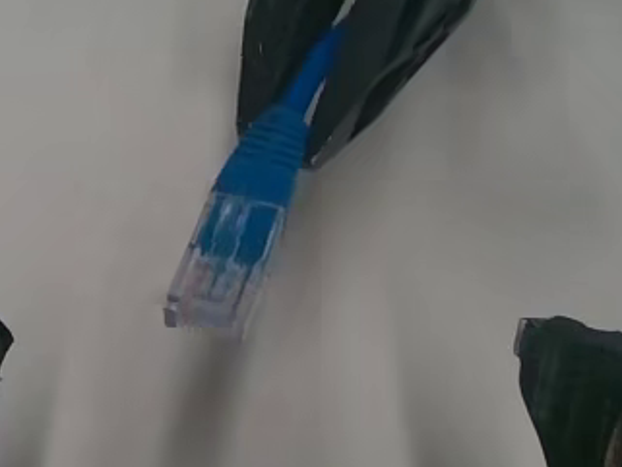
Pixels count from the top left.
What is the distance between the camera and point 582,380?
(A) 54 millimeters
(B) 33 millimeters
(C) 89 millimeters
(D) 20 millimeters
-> (C) 89 millimeters
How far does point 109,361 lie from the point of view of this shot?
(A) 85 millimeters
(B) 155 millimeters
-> (B) 155 millimeters
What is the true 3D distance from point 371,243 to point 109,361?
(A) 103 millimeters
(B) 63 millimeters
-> (B) 63 millimeters
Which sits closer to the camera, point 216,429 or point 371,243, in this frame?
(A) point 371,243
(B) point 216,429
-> (B) point 216,429
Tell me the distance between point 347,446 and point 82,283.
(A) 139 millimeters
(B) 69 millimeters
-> (B) 69 millimeters
